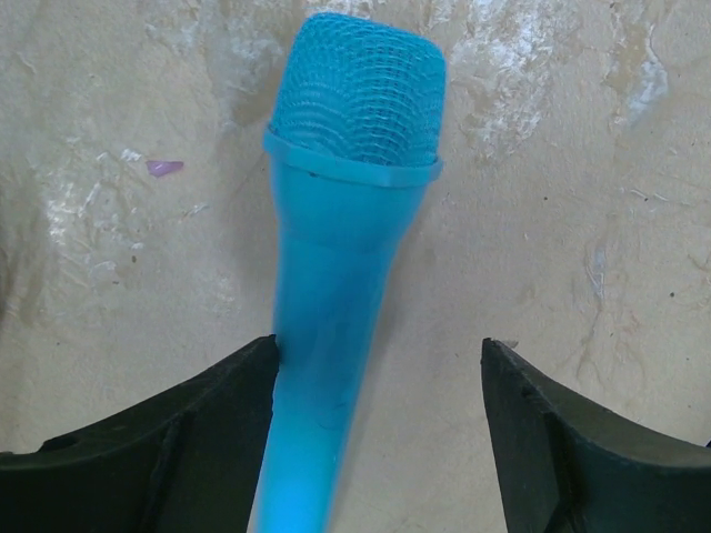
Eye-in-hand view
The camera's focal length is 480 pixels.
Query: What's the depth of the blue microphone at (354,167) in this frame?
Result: 11.4 cm
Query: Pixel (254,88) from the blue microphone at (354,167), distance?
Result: 5.8 cm
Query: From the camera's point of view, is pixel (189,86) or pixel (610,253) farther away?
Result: pixel (610,253)
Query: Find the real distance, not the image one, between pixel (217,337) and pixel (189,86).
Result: 8.8 cm
